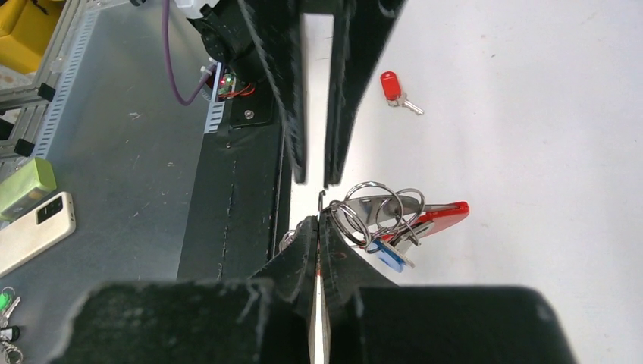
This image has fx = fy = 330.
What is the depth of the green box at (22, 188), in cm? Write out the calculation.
True span: about 6.9 cm
Opposite edges: (12, 174), (35, 205)
Apparent span = sqrt((35 - 12)^2 + (205 - 174)^2) = 39 px
Distance = focal length * true span / apparent span = 330 * 6.9 / 39 = 58.4 cm
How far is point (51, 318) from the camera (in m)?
0.470
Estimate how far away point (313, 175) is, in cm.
43.5
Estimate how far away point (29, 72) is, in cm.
193.2
